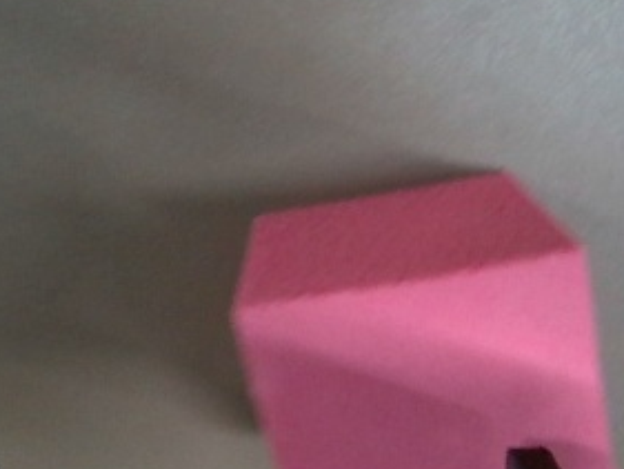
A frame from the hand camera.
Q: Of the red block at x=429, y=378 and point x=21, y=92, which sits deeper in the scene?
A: point x=21, y=92
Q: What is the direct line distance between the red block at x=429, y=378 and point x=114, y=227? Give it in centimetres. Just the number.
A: 8.7
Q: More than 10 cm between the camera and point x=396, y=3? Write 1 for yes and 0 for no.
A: 1
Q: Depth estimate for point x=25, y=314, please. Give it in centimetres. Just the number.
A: 20.6
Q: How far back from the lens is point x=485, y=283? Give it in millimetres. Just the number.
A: 142
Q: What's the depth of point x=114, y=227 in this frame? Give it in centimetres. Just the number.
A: 19.9
